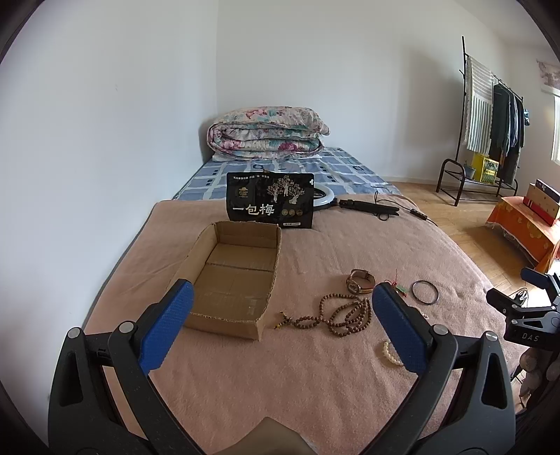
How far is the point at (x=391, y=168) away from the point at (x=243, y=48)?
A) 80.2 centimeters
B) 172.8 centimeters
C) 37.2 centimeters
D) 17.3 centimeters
B

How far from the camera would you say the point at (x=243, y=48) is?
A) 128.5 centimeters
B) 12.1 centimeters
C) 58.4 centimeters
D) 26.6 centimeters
A

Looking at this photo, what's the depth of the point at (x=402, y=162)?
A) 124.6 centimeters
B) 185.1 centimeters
B

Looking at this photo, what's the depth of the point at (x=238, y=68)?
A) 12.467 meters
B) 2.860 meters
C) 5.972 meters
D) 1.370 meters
D

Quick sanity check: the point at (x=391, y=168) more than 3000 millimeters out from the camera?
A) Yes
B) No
B

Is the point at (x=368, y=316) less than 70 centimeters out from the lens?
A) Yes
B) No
A

